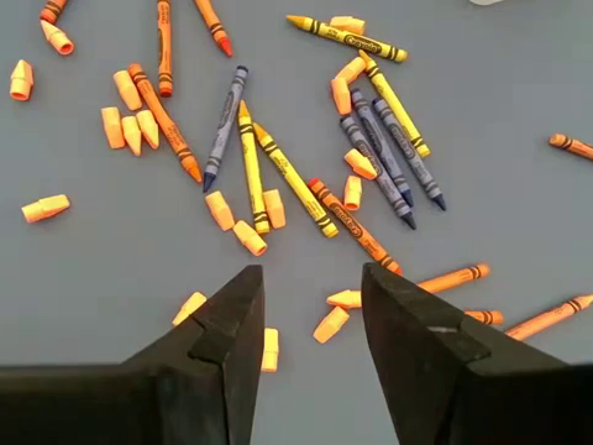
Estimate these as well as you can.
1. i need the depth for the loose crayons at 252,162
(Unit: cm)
26.2 cm
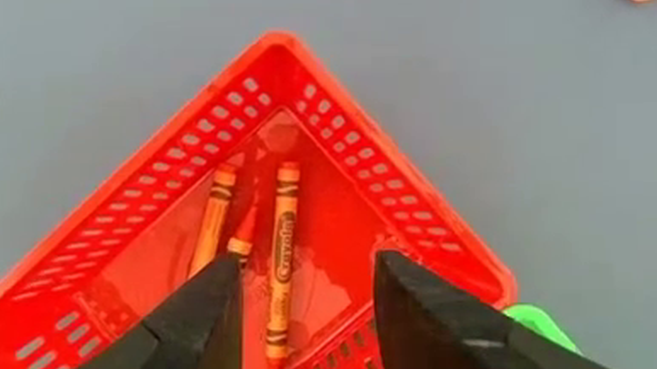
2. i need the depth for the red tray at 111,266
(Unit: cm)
22.9 cm
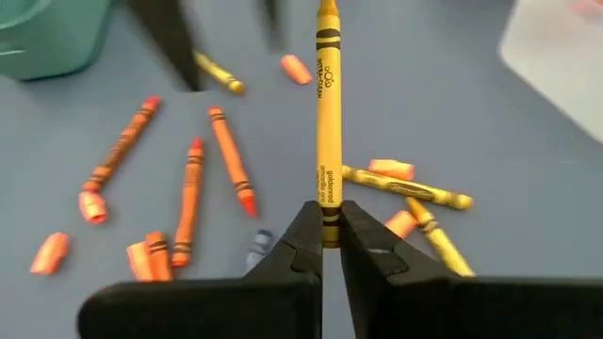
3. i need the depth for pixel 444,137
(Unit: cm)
20.4 cm
